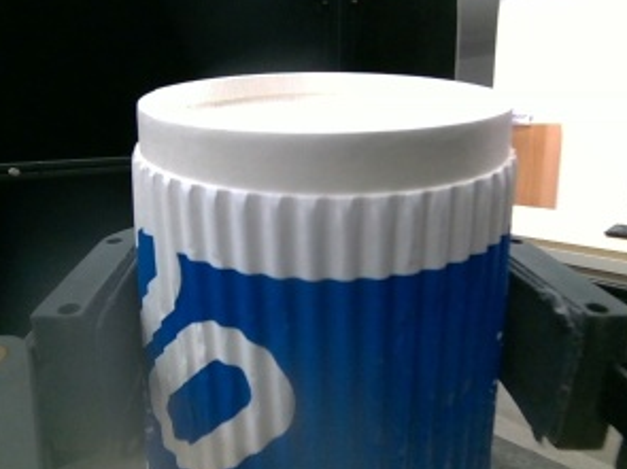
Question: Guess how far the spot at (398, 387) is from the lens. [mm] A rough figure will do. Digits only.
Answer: 65

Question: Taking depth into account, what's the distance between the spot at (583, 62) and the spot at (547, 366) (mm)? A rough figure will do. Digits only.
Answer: 5115

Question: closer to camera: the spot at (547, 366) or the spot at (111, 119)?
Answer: spot at (547, 366)

